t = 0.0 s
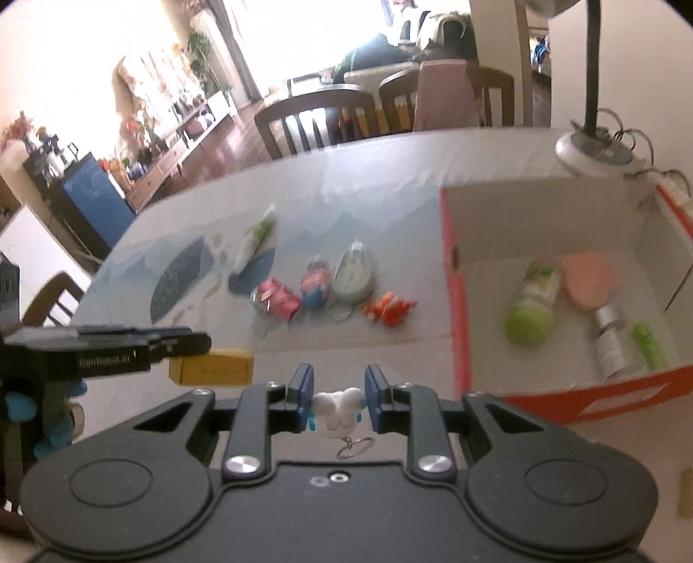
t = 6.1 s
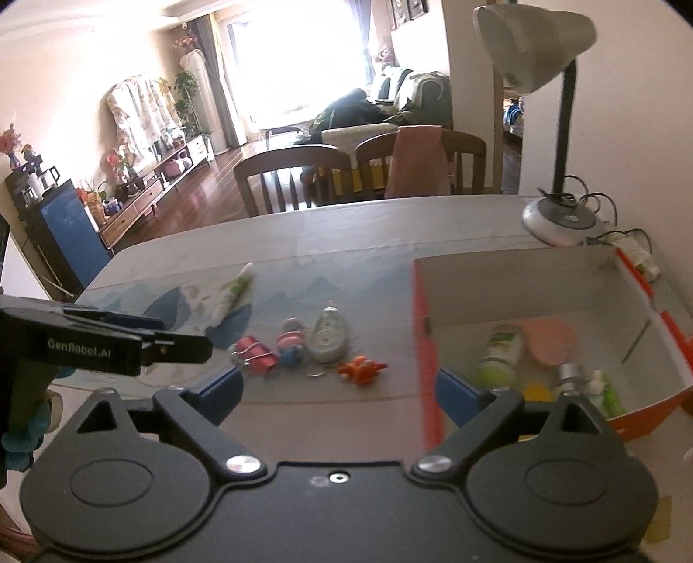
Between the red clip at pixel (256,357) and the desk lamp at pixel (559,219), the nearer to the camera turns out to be the red clip.
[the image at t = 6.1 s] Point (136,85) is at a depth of 2.676 m.
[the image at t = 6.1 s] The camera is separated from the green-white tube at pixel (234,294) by 0.498 m.
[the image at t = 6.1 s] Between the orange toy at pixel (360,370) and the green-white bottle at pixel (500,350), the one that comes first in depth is the green-white bottle.
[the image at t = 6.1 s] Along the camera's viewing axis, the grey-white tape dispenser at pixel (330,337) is 0.392 m out.
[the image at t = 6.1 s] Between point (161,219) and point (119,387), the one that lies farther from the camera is point (161,219).
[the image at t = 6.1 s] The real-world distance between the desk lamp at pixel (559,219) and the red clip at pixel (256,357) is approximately 0.550 m.
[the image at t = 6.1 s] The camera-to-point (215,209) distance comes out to 3.007 m.
